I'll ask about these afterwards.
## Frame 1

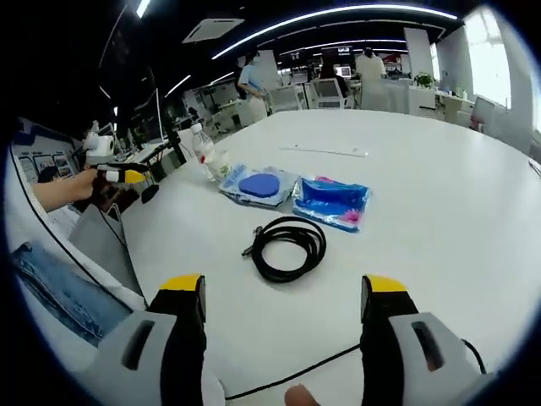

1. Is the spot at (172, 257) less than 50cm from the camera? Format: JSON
{"answer": true}
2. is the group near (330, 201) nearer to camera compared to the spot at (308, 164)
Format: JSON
{"answer": true}
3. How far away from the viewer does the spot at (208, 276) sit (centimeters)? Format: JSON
{"answer_cm": 25.1}
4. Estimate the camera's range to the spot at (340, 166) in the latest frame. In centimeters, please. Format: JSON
{"answer_cm": 41.7}
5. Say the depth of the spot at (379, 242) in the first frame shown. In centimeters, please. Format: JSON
{"answer_cm": 22.9}
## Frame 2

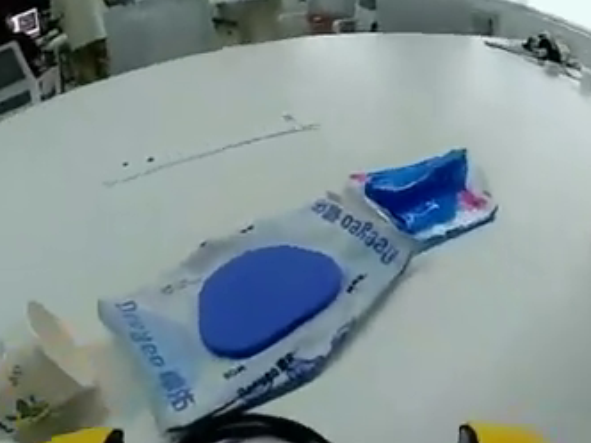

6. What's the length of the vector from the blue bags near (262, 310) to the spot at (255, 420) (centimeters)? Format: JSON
{"answer_cm": 7.5}
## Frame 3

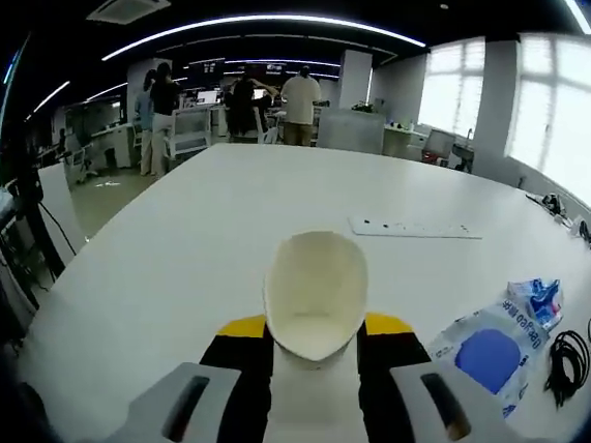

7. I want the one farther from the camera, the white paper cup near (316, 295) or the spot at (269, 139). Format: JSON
{"answer": "spot at (269, 139)"}
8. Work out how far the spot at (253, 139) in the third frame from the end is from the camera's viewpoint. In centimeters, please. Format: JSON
{"answer_cm": 76.3}
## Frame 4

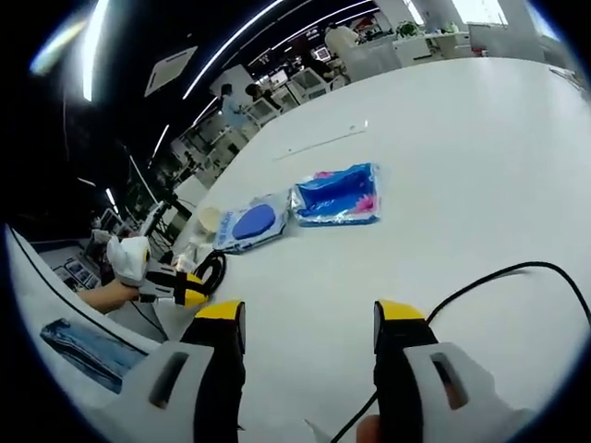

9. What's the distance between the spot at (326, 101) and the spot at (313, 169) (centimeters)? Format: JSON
{"answer_cm": 54.7}
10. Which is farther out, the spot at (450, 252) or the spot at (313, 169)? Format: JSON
{"answer": "spot at (313, 169)"}
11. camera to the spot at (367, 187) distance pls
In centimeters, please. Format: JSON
{"answer_cm": 25.5}
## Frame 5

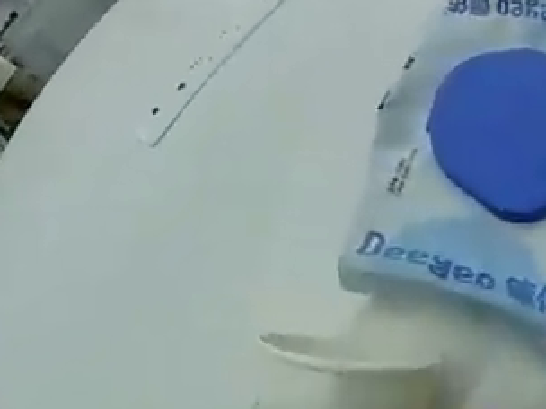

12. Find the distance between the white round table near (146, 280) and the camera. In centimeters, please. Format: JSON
{"answer_cm": 24.2}
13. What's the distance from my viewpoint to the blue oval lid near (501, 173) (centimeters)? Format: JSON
{"answer_cm": 14.5}
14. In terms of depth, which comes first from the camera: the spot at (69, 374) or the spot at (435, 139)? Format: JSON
{"answer": "spot at (435, 139)"}
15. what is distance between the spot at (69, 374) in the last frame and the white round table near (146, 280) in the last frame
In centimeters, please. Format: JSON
{"answer_cm": 11.3}
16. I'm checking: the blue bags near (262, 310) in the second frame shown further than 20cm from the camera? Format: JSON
{"answer": true}
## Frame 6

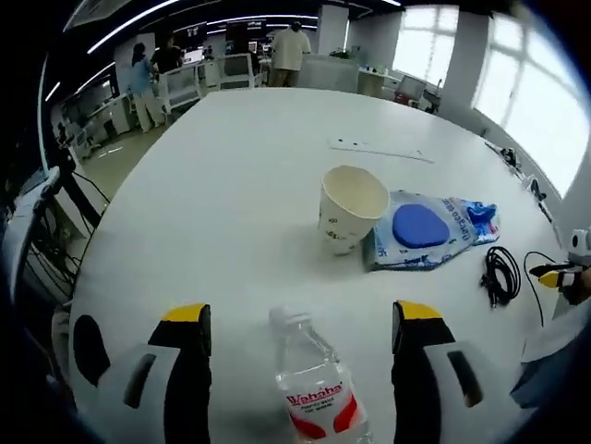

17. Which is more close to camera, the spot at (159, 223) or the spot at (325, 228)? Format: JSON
{"answer": "spot at (325, 228)"}
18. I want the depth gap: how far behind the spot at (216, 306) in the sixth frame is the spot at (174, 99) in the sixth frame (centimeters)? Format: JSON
{"answer_cm": 146.2}
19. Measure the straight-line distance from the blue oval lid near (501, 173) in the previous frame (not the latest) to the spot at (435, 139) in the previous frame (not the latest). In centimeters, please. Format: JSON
{"answer_cm": 3.7}
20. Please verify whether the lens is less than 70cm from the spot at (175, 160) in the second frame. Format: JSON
{"answer": true}
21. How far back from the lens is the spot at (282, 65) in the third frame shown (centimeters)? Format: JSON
{"answer_cm": 269.5}
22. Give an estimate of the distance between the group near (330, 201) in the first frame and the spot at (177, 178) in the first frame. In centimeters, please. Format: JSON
{"answer_cm": 59.5}
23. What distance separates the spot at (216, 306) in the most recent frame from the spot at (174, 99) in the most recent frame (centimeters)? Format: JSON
{"answer_cm": 257.2}
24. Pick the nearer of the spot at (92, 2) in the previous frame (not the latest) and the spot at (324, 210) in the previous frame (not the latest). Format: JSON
{"answer": "spot at (324, 210) in the previous frame (not the latest)"}
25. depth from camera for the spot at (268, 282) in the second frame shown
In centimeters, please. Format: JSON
{"answer_cm": 25.8}
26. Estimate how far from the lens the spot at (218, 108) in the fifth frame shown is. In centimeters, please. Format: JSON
{"answer_cm": 28.8}
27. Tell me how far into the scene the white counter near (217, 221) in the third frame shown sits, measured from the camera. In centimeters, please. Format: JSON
{"answer_cm": 33.0}
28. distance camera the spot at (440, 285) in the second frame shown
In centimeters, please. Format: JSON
{"answer_cm": 26.8}
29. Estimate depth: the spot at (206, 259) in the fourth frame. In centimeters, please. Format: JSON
{"answer_cm": 38.5}
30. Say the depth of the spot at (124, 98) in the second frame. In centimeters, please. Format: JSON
{"answer_cm": 66.1}
